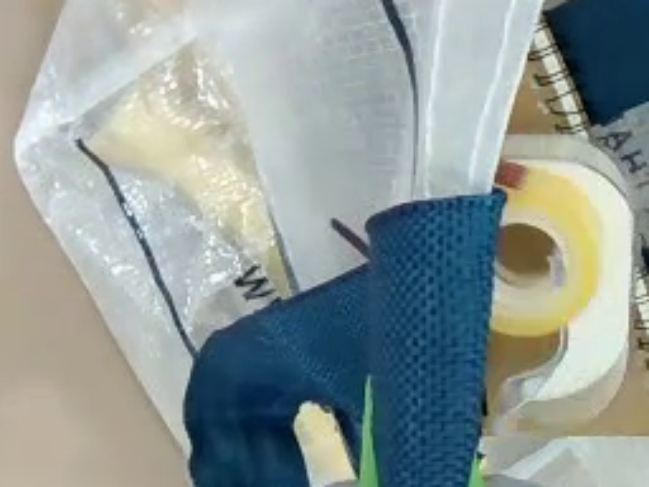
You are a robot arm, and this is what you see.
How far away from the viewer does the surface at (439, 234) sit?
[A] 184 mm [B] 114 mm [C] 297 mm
B

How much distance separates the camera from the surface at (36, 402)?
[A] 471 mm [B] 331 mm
B

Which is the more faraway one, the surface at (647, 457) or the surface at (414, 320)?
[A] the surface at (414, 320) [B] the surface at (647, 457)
B

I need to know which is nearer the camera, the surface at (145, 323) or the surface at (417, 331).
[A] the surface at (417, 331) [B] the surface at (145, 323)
A

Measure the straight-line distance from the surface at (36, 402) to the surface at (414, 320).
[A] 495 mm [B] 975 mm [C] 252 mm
C

